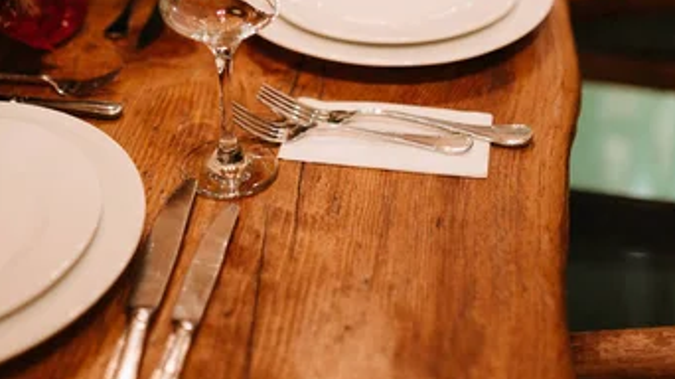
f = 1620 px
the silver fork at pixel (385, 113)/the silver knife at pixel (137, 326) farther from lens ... the silver fork
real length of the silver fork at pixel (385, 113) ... 19.2 centimeters
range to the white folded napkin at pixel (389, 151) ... 112.3 centimeters
